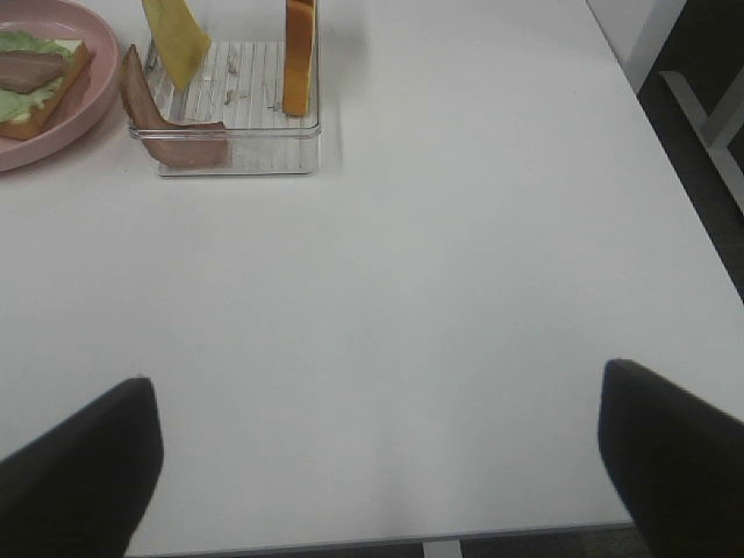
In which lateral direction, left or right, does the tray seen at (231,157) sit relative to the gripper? left
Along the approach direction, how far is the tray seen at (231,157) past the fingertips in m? 0.338 metres
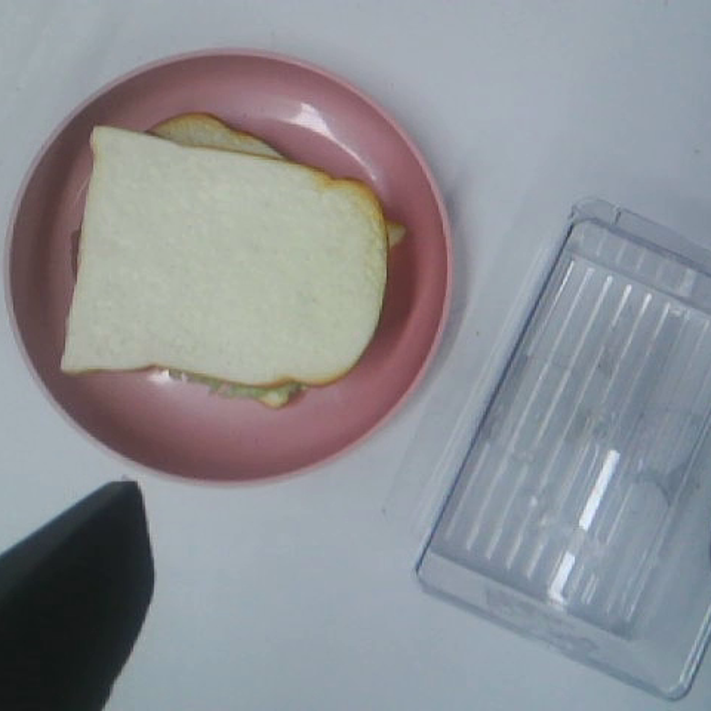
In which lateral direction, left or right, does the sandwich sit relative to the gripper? left
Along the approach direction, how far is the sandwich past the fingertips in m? 0.216 metres
